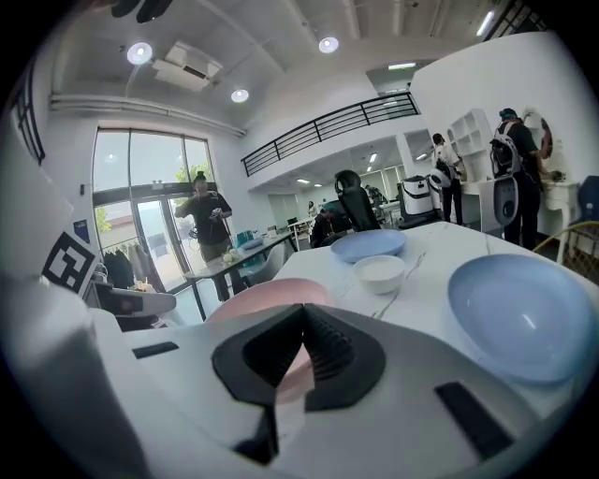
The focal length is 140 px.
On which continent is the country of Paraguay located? Paraguay is located in South America.
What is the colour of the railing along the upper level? Black
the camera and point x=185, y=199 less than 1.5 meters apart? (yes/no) no
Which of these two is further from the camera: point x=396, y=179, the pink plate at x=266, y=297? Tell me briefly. The farther one is point x=396, y=179.
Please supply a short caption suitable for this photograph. Gripper's view of tableware in a busy workspace
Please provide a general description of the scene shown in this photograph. The photograph presents a wide, fisheye view of a bright indoor space with a high ceiling, large windows and an upper level bordered by a railing. Dishes rest on a pale tabletop in the foreground, where a gripper with dark jaws is visible. Several people are standing or working in the background.
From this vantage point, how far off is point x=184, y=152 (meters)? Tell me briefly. It's 3.18 meters away.
